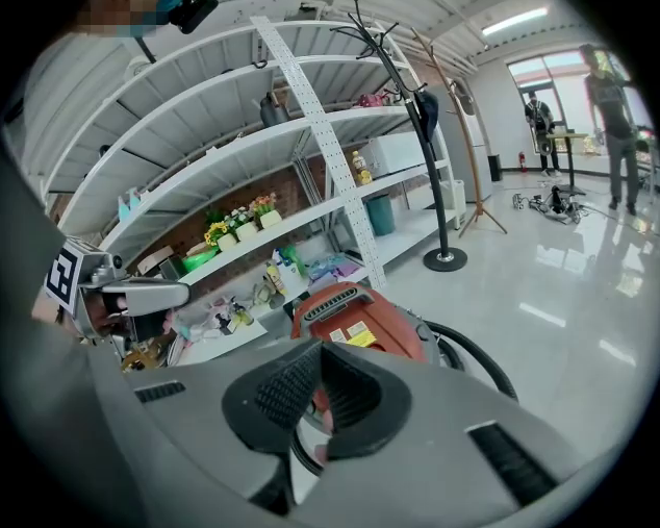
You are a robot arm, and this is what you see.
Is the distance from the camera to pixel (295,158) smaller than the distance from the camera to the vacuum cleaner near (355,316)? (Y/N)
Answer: N.
